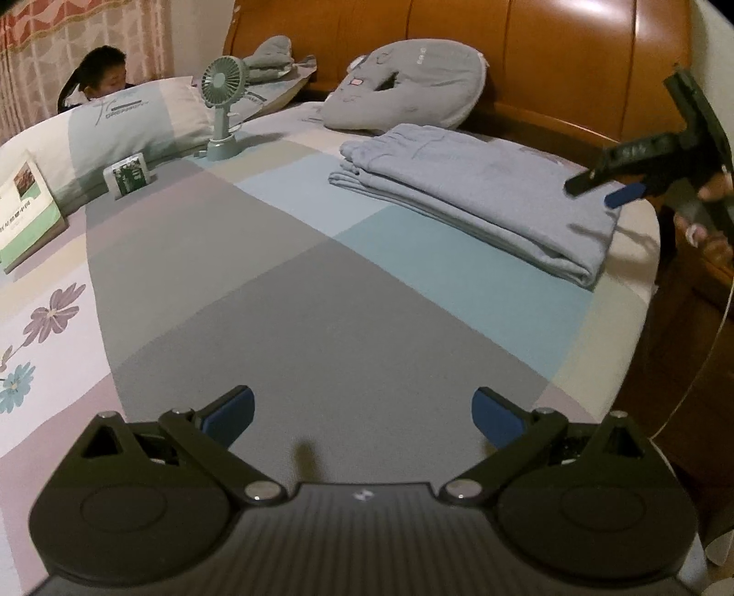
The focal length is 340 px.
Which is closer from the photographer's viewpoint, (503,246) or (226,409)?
(226,409)

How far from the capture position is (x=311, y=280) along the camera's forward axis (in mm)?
285

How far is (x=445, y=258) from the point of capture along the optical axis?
1.023 feet

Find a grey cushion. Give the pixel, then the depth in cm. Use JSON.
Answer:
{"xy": [408, 85], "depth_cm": 56.9}

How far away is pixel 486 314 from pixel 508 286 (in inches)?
1.79

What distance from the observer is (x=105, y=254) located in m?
0.353

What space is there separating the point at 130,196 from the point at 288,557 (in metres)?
0.653

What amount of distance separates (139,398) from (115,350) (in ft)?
0.217

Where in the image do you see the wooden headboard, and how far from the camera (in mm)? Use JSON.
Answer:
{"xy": [574, 60], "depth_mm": 413}

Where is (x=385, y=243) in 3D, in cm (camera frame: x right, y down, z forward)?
(2.1, -6.3, 32.6)

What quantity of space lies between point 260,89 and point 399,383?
3.295 feet

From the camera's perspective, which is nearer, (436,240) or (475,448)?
(475,448)

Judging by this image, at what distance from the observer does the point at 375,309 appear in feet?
0.866

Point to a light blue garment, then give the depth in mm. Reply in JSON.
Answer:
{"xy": [477, 197], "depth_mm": 330}

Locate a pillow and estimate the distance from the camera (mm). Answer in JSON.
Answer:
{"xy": [133, 119], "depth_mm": 530}

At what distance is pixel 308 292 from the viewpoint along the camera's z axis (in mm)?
275

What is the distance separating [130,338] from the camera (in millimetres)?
243

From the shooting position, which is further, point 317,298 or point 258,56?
point 258,56

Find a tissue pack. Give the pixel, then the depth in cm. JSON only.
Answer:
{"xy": [131, 177], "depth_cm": 48.8}

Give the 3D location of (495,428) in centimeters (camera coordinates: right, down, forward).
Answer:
(4.8, 4.4, 11.3)

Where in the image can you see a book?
(25, 211)

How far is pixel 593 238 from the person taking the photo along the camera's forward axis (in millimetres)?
288

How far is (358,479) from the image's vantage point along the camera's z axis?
0.557 ft
